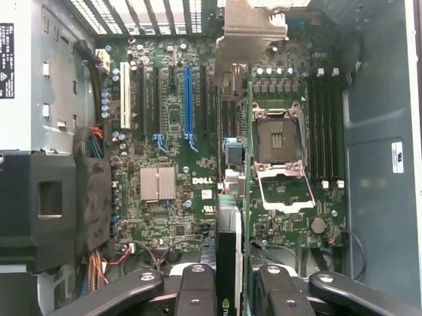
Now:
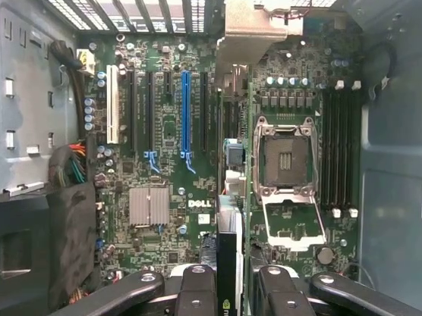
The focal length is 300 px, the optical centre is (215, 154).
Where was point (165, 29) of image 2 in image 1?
[169, 32]
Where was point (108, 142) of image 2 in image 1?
[122, 127]
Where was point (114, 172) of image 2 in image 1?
[126, 154]
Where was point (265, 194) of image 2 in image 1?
[260, 170]
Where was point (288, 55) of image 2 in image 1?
[275, 49]
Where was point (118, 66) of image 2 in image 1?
[130, 63]
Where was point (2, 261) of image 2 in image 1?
[39, 206]
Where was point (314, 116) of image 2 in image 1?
[300, 101]
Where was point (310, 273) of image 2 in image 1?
[305, 243]
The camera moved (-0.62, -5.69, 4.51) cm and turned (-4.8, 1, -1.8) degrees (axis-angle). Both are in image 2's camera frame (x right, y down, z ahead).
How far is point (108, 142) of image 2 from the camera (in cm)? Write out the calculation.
In image 1: (122, 127)
Lens distortion: small
Corrected for the turn = (122, 127) rotated by (4.8, -1, 1.8) degrees = (116, 98)
Parallax in y = 98 − 142 = -44 px
Pixels from centre = 98 − 154 = -56 px
Depth = (focal length × move down − pixels from centre × move ahead) / parallax = (300 × (-5.69) − (-56) × 4.51) / (-44) = (-1707 − (-252.56)) / (-44) = -1454.44 / (-44) = 33.1 cm
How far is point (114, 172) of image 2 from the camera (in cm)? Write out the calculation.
In image 1: (126, 154)
Lens distortion: small
Corrected for the turn = (126, 154) rotated by (4.8, -1, 1.8) degrees = (120, 126)
Parallax in y = 126 − 172 = -46 px
Pixels from centre = 126 − 154 = -28 px
Depth = (focal length × move down − pixels from centre × move ahead) / parallax = (300 × (-5.69) − (-28) × 4.51) / (-46) = (-1707 − (-126.28)) / (-46) = -1580.72 / (-46) = 34.4 cm
